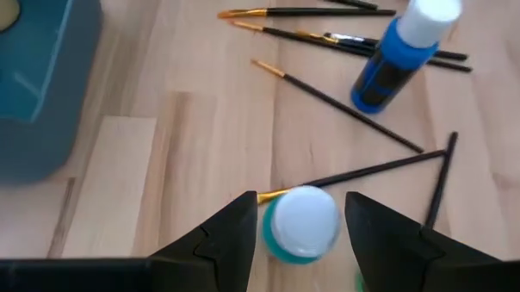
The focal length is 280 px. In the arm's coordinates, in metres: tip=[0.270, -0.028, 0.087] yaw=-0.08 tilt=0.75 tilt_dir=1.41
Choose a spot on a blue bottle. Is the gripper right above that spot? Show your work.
Blue bottle: at (408, 44)
Going straight down, the gripper lands at: (301, 209)
Offset right in the image ≈ 0.068 m
Offset up in the image ≈ 0.100 m
Image right, in the arm's axes = (cos(yaw), sin(yaw)) = (cos(-0.08), sin(-0.08)) = (0.997, -0.080)
Image up, in the arm's axes = (-sin(yaw), cos(yaw)) = (0.080, 0.997)
Move = offset right × image right + offset up × image up = 0.068 × (0.997, -0.080) + 0.100 × (0.080, 0.997) = (0.076, 0.094) m
Target = tip + move = (0.270, -0.028) + (0.076, 0.094) = (0.346, 0.066) m
Distance to move = √(0.076² + 0.094²) = 0.121 m
Lined up (within 0.02 m)? 0.121 ≥ 0.02, so no
